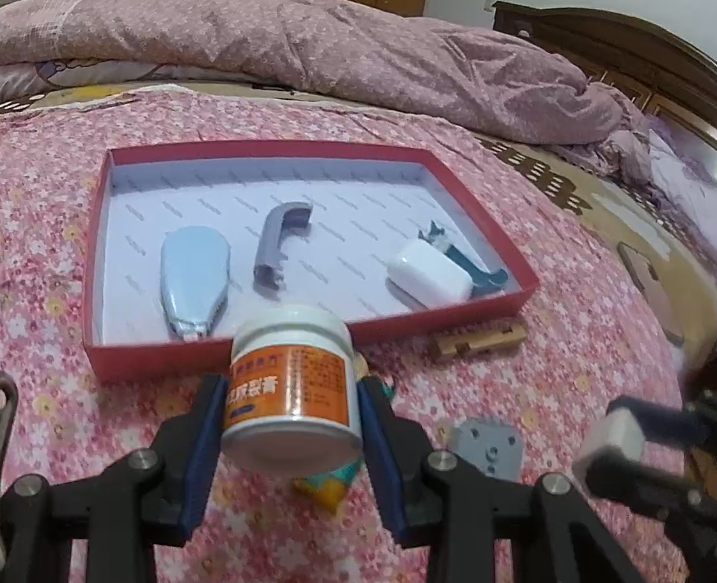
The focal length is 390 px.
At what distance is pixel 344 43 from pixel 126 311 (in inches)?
27.39

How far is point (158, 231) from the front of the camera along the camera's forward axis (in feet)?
0.741

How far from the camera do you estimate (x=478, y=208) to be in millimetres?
309

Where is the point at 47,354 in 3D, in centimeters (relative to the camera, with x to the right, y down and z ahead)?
(-15.7, 3.4, 15.3)

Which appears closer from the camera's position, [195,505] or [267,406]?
[195,505]

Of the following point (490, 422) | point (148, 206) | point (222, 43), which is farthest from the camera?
point (222, 43)

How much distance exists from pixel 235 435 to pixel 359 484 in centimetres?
9.4

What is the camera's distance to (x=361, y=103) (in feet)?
2.219

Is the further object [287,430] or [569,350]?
[569,350]

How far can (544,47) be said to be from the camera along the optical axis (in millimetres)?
1578

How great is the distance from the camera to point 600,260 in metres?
0.385

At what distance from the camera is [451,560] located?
0.055 metres

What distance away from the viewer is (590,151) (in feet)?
2.688

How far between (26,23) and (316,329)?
82.9 cm

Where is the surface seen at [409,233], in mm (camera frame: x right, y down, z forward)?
(40, -45, 302)

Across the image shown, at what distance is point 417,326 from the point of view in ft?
0.708

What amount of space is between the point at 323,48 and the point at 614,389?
27.80 inches
